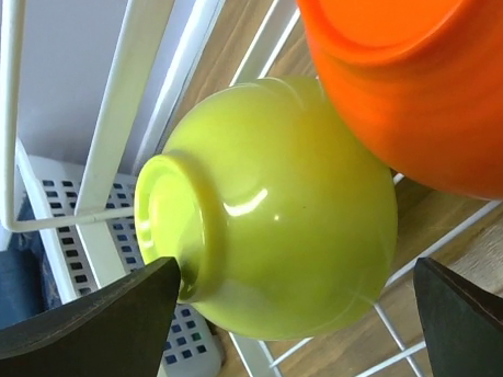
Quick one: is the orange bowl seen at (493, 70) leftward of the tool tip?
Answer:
No.
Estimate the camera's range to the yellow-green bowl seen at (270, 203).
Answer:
In camera coordinates, the yellow-green bowl seen at (270, 203) has a depth of 5.2 inches.
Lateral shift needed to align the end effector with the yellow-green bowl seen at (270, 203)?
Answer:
Measured left/right from the fingertips, the yellow-green bowl seen at (270, 203) sits 0.3 inches left.
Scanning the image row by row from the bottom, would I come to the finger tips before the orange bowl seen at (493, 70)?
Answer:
Yes.
